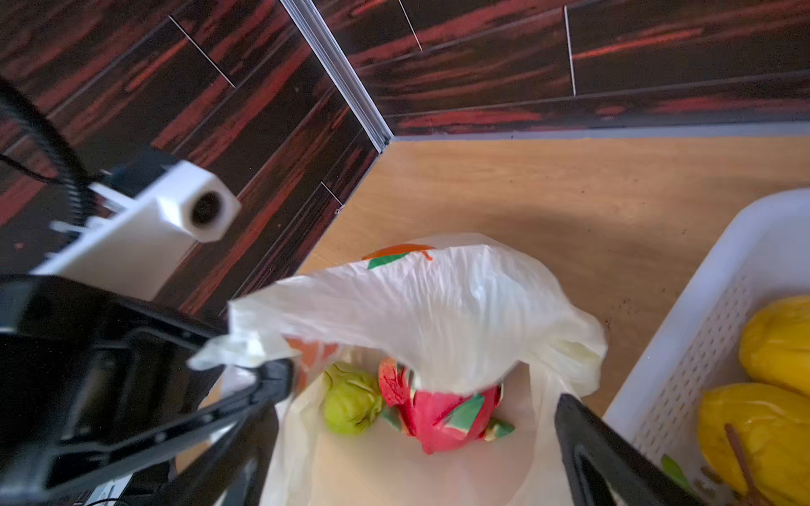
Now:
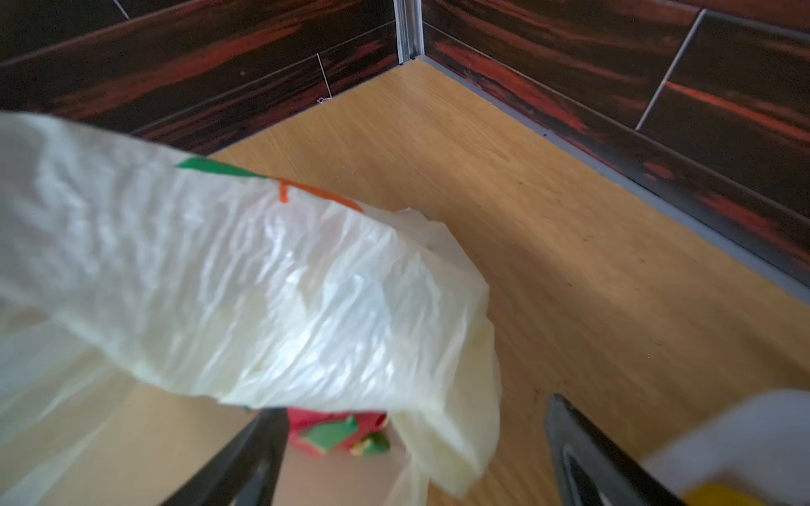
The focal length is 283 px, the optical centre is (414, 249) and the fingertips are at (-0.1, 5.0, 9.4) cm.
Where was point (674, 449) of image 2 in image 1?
[688, 286]
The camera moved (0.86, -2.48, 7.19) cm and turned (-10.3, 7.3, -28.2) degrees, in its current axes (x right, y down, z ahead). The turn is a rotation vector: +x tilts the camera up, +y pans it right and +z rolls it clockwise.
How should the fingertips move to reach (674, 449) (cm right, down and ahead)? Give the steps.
Same point in image 1: (688, 286)
Lens distortion: small, but non-square pixels can throw off triangulation
Depth: about 12.7 cm
Right of the camera: about 11.7 cm
Down from the camera: about 8.4 cm
Offset = (right, down, depth) - fingertips = (11.7, 8.4, 12.7) - (-0.1, 5.0, 9.4) = (11.8, 3.4, 3.3) cm
Is that point where the fingertips would close? no
